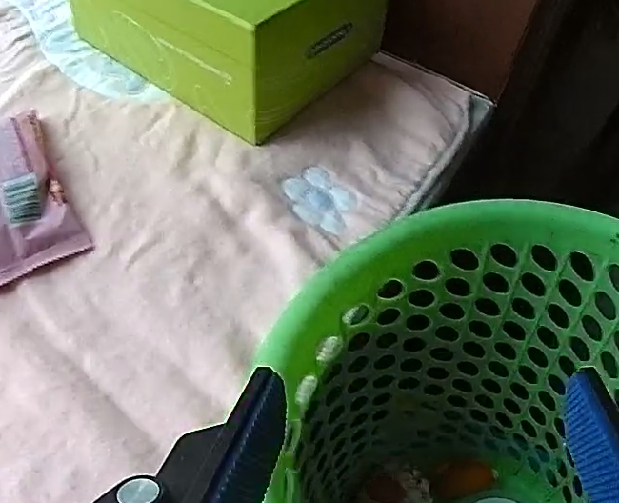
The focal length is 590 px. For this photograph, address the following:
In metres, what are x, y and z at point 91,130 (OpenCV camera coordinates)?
(-0.140, -0.074, 0.349)

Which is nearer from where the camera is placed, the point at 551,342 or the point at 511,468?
the point at 551,342

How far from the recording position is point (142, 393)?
0.24 m

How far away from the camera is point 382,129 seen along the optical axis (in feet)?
1.22

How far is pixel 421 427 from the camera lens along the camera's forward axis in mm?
401

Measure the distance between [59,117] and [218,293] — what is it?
177 mm

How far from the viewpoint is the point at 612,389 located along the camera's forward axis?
32.7cm

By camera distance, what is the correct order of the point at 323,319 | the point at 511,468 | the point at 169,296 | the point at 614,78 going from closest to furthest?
the point at 323,319
the point at 169,296
the point at 511,468
the point at 614,78

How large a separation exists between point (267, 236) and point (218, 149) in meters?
0.07

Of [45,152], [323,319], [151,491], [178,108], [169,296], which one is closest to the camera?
[151,491]

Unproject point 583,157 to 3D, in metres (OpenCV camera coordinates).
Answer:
(0.378, -0.131, 0.745)

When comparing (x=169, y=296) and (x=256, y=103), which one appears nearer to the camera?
(x=169, y=296)

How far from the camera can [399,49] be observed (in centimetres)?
43.2

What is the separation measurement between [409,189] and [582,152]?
0.52 m

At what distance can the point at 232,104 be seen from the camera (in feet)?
1.11

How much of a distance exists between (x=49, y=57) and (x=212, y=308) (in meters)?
0.26

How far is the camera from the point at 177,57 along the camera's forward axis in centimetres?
34.2

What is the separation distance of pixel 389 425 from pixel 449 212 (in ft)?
0.55

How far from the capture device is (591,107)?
68.6 centimetres

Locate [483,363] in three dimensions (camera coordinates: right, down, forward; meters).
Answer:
(0.110, 0.073, 0.362)

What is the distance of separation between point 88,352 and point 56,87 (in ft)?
0.70

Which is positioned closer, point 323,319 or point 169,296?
point 323,319

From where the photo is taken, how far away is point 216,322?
27.2 cm
